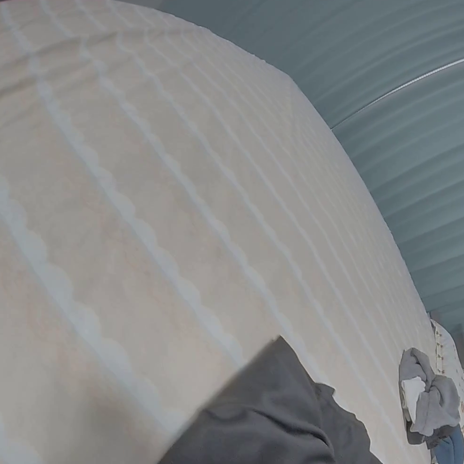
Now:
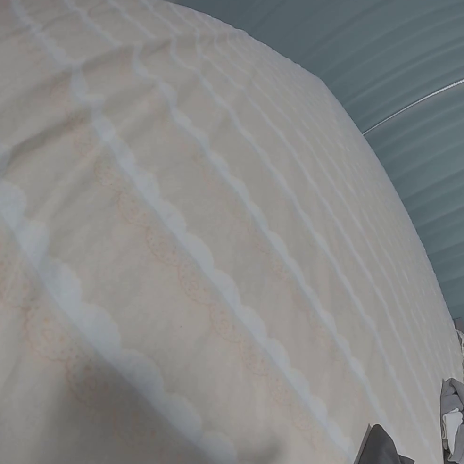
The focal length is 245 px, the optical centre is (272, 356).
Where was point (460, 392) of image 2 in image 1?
[423, 362]
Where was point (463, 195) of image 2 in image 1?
[434, 183]
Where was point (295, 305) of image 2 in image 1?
[176, 203]
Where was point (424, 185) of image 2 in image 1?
[395, 174]
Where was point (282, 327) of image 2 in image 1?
[154, 213]
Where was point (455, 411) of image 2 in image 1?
[416, 379]
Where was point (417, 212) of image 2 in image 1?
[388, 202]
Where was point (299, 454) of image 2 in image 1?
[149, 322]
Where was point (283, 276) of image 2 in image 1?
[168, 180]
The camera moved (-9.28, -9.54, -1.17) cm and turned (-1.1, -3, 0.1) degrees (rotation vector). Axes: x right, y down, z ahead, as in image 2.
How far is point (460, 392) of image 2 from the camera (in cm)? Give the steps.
Match in image 1: (423, 362)
Lens distortion: too large to triangulate
Depth ≈ 56.1 cm
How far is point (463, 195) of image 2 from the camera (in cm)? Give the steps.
Match in image 1: (434, 183)
Lens distortion: too large to triangulate
Depth ≈ 94.5 cm
